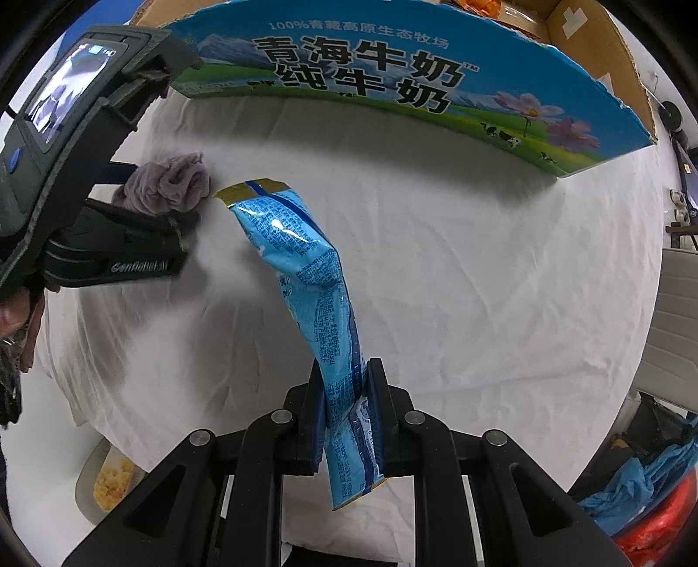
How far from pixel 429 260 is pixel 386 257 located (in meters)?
0.029

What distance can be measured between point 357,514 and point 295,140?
339 mm

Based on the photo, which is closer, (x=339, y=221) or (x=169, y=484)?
(x=169, y=484)

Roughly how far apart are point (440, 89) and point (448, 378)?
0.615 ft

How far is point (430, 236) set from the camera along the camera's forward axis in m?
0.170

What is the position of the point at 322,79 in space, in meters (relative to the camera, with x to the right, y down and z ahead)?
(-0.015, -0.132, 0.125)

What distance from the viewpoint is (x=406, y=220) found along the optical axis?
0.171 metres

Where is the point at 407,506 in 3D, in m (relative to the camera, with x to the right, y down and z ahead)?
(0.059, 0.206, 0.198)

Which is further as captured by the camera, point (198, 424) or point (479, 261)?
point (198, 424)

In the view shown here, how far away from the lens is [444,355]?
0.586 feet

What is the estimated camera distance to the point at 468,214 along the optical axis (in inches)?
6.50

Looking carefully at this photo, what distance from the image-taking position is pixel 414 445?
64 millimetres

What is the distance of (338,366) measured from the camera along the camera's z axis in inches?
3.62

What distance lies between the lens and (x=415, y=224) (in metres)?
0.170

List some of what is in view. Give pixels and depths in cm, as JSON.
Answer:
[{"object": "white sheet", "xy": [480, 261], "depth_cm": 16.8}, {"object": "blue snack packet", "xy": [314, 287], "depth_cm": 9.0}]

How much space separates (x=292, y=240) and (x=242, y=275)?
117mm

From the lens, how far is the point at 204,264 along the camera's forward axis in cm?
18.8

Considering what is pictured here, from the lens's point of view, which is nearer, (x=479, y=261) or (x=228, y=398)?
(x=479, y=261)
